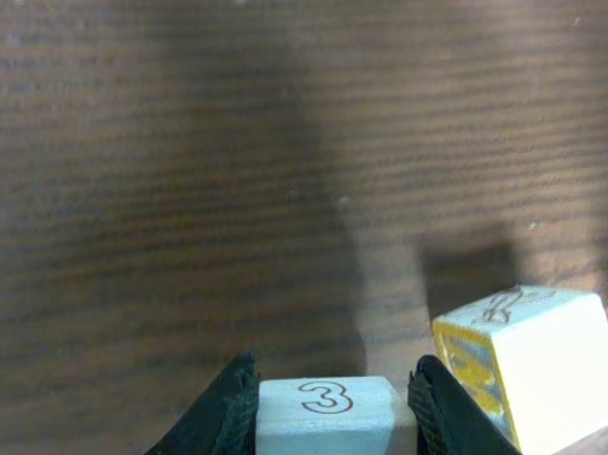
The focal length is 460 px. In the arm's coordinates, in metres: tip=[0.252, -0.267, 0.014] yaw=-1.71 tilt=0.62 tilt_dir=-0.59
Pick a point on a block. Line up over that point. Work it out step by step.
Block: at (524, 340)
Spot straight below the gripper: (330, 383)
Offset right in the image ≈ 0.042 m
Offset up in the image ≈ 0.008 m
Image right, in the arm's axes = (cos(yaw), sin(yaw)) = (cos(-1.71), sin(-1.71)) = (-0.139, -0.990)
Image up, in the arm's axes = (-sin(yaw), cos(yaw)) = (0.990, -0.139)
Move = offset right · image right + offset up · image up = 0.042 · (-0.139, -0.990) + 0.008 · (0.990, -0.139) = (0.002, -0.043) m
Target = tip + move = (0.252, -0.267) + (0.002, -0.043) = (0.254, -0.310) m
Length of the move = √(0.002² + (-0.043)²) = 0.043 m
Lined up before the move (within 0.02 m)? 0.043 ≥ 0.02, so no
